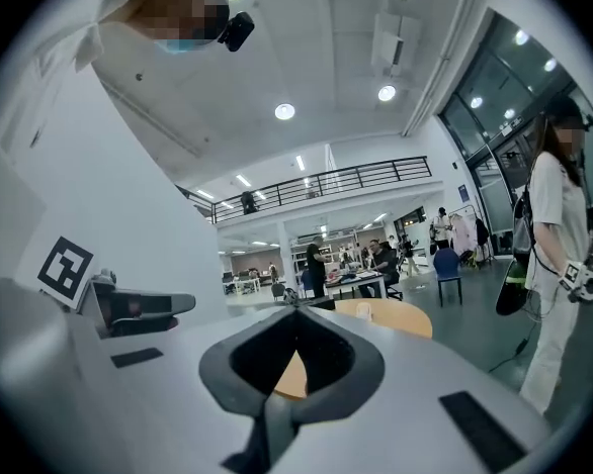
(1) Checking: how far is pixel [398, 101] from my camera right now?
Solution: 347.1 centimeters
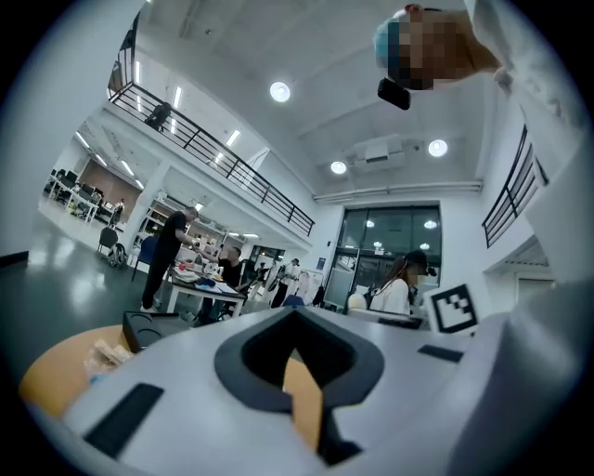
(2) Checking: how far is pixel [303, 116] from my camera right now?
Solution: 368.3 centimeters
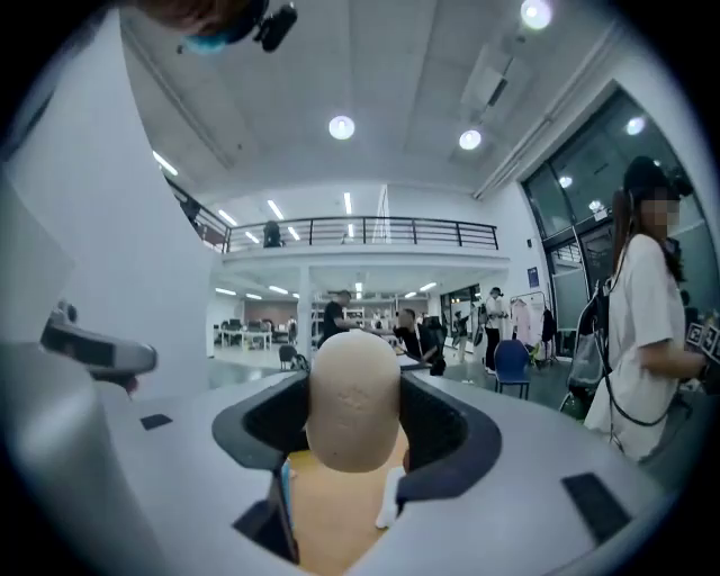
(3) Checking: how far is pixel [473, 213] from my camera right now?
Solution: 414.3 centimeters
